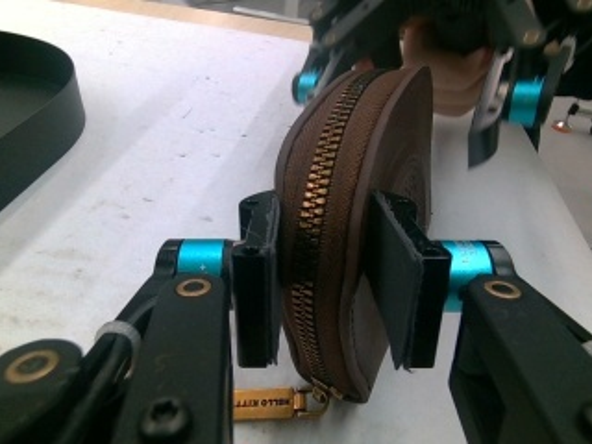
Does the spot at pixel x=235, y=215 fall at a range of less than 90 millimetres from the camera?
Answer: no
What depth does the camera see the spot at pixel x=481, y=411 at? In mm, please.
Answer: 70 millimetres
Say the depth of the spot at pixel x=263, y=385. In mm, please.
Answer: 133 millimetres
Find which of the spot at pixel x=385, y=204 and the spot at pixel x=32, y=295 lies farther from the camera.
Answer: the spot at pixel x=32, y=295
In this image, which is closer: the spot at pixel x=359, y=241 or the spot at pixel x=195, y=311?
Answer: the spot at pixel x=195, y=311
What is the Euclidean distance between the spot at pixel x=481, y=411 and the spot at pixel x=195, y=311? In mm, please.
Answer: 52 millimetres
